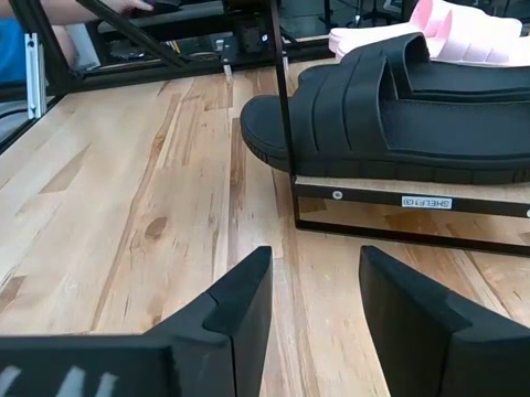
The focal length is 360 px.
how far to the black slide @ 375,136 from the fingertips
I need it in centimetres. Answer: 15.8
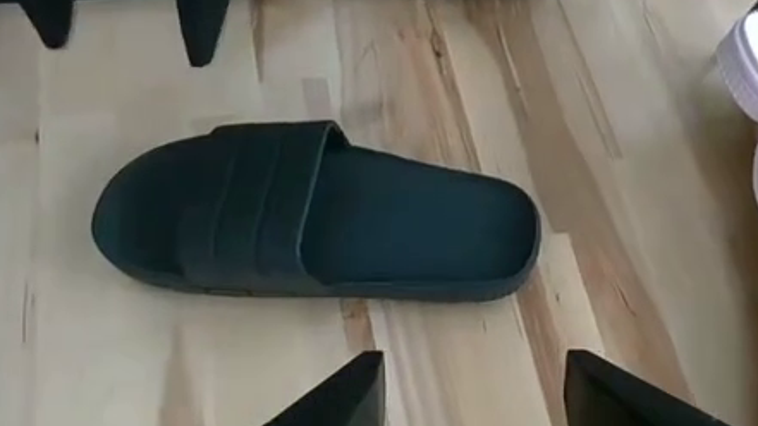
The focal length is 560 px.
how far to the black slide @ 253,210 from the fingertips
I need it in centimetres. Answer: 19.5
